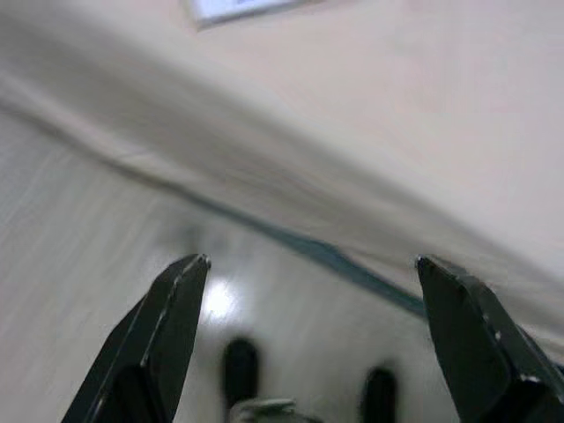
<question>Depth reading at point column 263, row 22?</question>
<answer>Its depth is about 10.5 inches.</answer>
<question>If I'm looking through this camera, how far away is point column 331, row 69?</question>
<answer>Point column 331, row 69 sits about 10.7 inches away.</answer>
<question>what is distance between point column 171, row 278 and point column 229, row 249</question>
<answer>About 23.9 inches apart.</answer>
